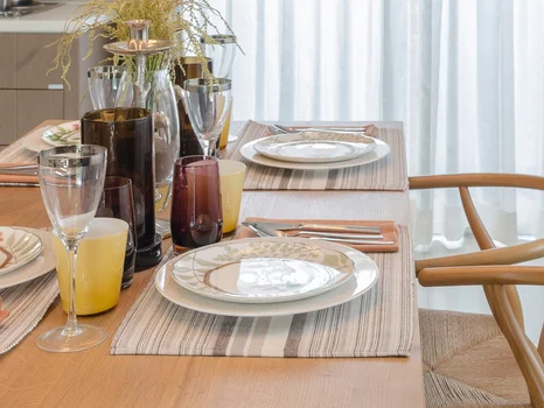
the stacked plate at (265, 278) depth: 6.3 feet
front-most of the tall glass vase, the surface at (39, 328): The surface at (39, 328)
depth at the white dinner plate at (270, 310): 6.0 feet
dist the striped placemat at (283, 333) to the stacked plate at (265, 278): 0.5 feet
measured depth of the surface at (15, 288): 6.3 feet
